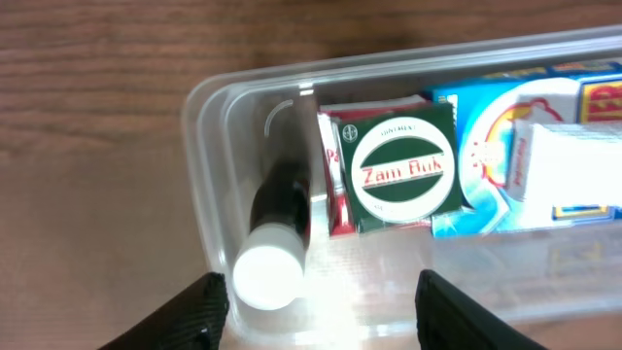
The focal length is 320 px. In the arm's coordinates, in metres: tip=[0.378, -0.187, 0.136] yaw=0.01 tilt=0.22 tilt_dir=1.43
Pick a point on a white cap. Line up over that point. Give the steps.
White cap: pixel (268, 268)
Spot straight below the gripper: (306, 175)
Error right in the picture ≈ -0.016 m
Error up in the picture ≈ -0.012 m
Picture right, in the arm's axes = (cos(yaw), sin(yaw)) = (cos(0.01), sin(0.01)) = (1.000, 0.010)
Picture up, in the arm's axes = (-sin(yaw), cos(yaw)) = (-0.010, 1.000)
Move = error right × picture right + error up × picture up = -0.016 × (1.000, 0.010) + (-0.012) × (-0.010, 1.000) = (-0.016, -0.012) m
Goal = tip + move = (0.378, -0.187) + (-0.016, -0.012) = (0.362, -0.199) m
Length of the move = √((-0.016)² + (-0.012)²) = 0.02000 m
Lined up to begin with (within 0.02 m)? 0.02000 ≥ 0.02, so no
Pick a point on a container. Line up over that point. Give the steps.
Container: pixel (538, 275)
Spot straight below the gripper: (306, 175)
Error right in the picture ≈ 0.196 m
Error up in the picture ≈ -0.087 m
Picture right, in the arm's axes = (cos(yaw), sin(yaw)) = (cos(0.01), sin(0.01)) = (1.000, 0.010)
Picture up, in the arm's axes = (-sin(yaw), cos(yaw)) = (-0.010, 1.000)
Move = error right × picture right + error up × picture up = 0.196 × (1.000, 0.010) + (-0.087) × (-0.010, 1.000) = (0.197, -0.085) m
Goal = tip + move = (0.378, -0.187) + (0.197, -0.085) = (0.575, -0.272) m
Length of the move = √(0.197² + (-0.085)²) = 0.215 m
Lined up to begin with (within 0.02 m)? 0.215 ≥ 0.02, so no
